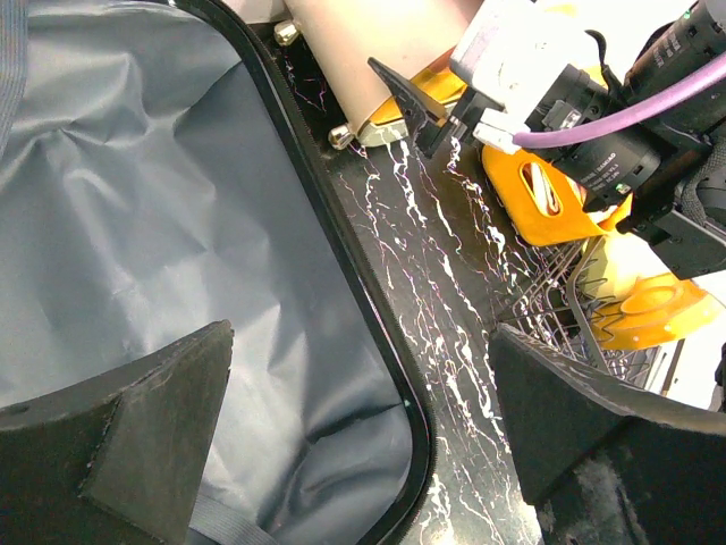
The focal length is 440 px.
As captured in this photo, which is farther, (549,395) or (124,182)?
(124,182)

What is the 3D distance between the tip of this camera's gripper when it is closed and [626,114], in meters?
0.20

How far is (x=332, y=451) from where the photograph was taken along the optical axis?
375 mm

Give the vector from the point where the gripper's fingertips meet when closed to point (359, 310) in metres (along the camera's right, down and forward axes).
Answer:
(-0.002, 0.007, 0.195)

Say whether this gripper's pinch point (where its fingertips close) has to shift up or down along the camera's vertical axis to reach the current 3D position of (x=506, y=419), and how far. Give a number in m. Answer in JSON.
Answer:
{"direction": "down", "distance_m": 0.023}

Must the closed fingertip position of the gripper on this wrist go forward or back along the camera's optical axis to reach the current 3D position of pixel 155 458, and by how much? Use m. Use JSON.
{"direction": "back", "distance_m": 0.054}

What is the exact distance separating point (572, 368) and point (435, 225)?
481 millimetres

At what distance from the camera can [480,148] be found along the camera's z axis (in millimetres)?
668

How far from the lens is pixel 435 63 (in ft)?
1.12

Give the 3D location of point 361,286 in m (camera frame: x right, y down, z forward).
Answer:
(-0.003, 0.008, 0.334)

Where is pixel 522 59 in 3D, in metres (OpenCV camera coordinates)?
(0.076, -0.105, 0.212)

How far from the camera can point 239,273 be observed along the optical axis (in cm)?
37.9

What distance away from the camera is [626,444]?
7.2 cm

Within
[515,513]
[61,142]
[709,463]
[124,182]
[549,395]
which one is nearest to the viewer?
[709,463]

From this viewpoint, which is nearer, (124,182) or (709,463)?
(709,463)

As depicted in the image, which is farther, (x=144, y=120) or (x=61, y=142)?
(x=144, y=120)

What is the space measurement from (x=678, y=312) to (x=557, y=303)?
162 mm

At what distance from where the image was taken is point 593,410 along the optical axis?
0.269 ft

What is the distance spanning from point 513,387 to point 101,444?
0.332 feet

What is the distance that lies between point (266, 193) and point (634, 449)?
32.7 centimetres

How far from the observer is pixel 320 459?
1.234 ft

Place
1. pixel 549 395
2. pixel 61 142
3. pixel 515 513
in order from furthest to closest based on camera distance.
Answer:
pixel 515 513, pixel 61 142, pixel 549 395

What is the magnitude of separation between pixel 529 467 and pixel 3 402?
31.3 centimetres

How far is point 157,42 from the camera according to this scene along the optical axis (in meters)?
0.32

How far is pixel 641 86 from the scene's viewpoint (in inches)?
9.59

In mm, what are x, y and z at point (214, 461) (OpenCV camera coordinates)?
(-113, 140, 333)

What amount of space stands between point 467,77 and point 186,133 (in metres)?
0.26
